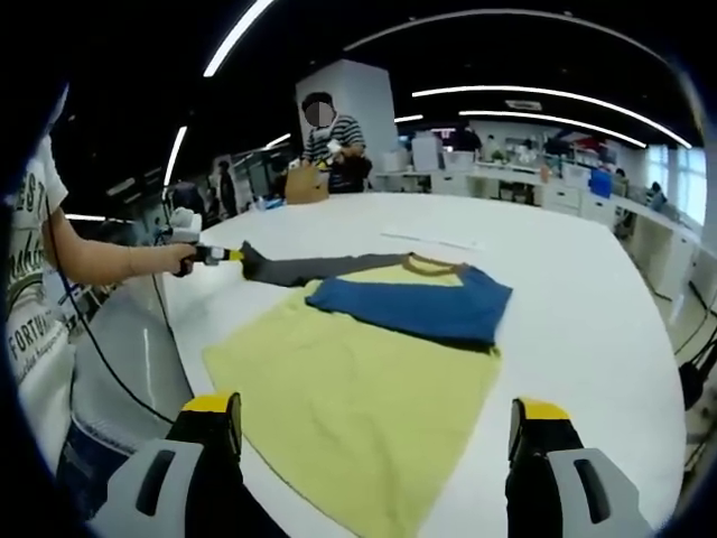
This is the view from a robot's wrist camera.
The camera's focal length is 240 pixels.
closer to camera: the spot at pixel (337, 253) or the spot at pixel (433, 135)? the spot at pixel (337, 253)
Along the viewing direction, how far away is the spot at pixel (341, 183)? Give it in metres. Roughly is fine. 1.57 meters
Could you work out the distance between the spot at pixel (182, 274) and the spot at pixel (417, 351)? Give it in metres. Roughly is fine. 0.47 meters
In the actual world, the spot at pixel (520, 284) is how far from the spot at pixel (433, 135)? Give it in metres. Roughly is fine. 2.45 meters
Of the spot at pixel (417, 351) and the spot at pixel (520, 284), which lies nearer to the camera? the spot at pixel (417, 351)
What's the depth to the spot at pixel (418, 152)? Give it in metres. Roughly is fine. 2.31 meters
